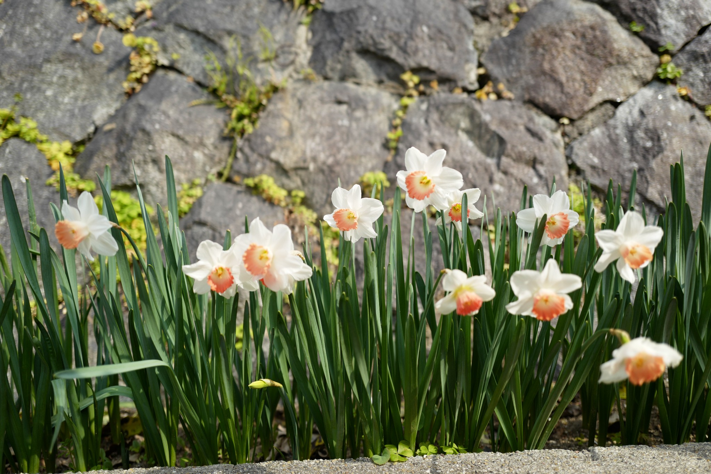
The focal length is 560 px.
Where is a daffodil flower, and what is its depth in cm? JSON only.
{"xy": [639, 362], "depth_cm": 60.6}
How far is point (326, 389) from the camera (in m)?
0.80
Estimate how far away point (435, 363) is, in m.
0.80
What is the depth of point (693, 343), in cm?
77.9
